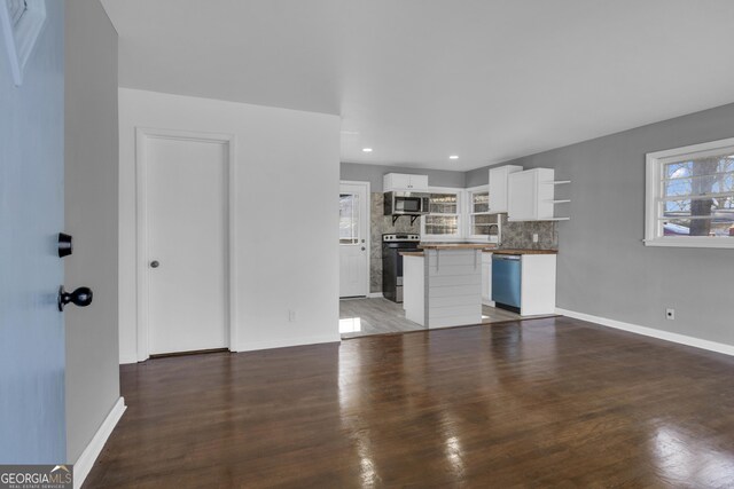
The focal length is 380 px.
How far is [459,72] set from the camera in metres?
3.03

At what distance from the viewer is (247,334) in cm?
370

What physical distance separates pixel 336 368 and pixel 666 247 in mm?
3911

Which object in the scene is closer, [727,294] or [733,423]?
[733,423]

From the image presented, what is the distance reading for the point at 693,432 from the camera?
225 centimetres

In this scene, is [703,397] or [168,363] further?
[168,363]

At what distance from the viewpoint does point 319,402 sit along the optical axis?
2615mm

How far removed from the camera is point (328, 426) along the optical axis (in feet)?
7.52

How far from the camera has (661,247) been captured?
4.29 meters

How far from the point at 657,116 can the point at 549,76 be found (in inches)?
76.5

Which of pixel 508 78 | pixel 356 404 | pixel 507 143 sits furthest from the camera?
pixel 507 143

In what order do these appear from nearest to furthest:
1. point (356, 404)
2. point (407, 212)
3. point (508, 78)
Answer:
1. point (356, 404)
2. point (508, 78)
3. point (407, 212)

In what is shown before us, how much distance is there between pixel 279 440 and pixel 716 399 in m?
3.06

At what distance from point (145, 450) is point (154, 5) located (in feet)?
8.20

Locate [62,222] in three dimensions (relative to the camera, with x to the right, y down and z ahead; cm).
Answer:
(-84, -6, 103)

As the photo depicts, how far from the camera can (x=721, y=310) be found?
376 cm

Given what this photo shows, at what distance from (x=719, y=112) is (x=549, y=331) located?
284 cm

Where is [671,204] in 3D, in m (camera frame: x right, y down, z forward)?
(3.47, -0.46, 4.29)

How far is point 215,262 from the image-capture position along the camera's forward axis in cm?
368

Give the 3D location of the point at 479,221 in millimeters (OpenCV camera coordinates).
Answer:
(2225, -452, 7406)

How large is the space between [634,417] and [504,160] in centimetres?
488

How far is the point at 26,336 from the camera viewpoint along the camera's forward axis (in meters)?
0.77

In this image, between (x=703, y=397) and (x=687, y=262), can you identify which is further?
(x=687, y=262)
